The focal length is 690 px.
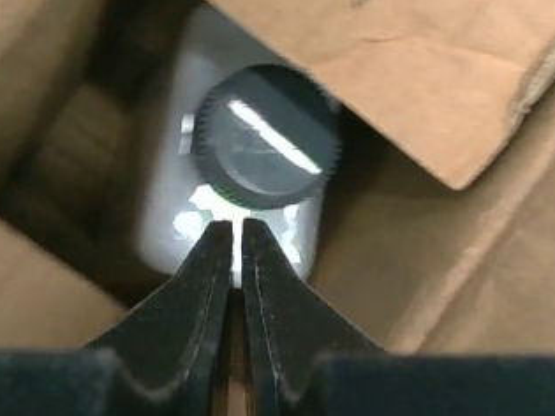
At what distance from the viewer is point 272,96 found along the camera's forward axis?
0.164 m

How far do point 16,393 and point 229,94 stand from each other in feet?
0.438

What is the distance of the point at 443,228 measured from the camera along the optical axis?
156mm

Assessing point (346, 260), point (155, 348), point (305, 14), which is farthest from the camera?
point (346, 260)

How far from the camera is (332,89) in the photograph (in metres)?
0.141

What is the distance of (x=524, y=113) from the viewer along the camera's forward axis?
148 mm

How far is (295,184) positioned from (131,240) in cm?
4.4

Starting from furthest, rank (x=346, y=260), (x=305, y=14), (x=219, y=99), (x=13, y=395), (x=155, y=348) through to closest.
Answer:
(x=346, y=260) → (x=219, y=99) → (x=305, y=14) → (x=155, y=348) → (x=13, y=395)

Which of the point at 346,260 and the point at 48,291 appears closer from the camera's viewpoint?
the point at 48,291

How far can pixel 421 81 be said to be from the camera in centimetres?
14.3

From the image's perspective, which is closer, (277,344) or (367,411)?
(367,411)

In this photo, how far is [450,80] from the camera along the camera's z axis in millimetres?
143

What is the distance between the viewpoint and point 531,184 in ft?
0.472

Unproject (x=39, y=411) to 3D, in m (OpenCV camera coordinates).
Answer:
(-0.011, 0.010, 0.033)

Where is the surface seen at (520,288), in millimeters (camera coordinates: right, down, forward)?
(47, 15, 138)

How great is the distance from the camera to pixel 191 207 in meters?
0.169

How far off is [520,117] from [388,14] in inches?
1.43

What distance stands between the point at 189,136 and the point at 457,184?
0.209 feet

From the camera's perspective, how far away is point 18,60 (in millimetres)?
138

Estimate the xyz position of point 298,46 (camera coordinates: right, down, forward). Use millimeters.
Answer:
(4, -33, 138)

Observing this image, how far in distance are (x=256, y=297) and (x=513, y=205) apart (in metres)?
0.068

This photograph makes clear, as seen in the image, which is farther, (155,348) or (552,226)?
(552,226)

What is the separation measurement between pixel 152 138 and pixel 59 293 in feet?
0.171
